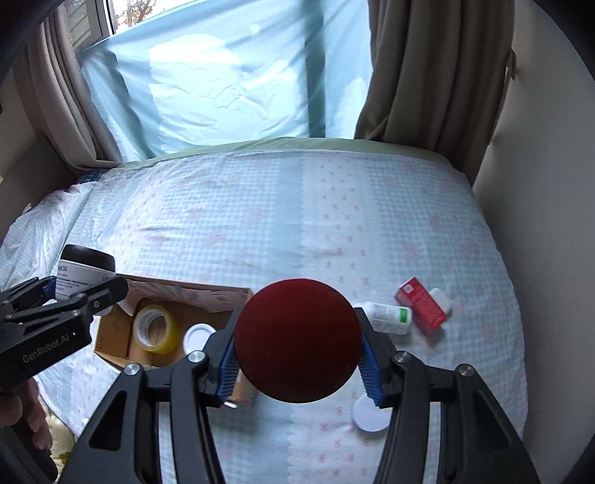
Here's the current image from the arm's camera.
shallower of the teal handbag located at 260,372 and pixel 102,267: Not in the image.
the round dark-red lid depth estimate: 81 mm.
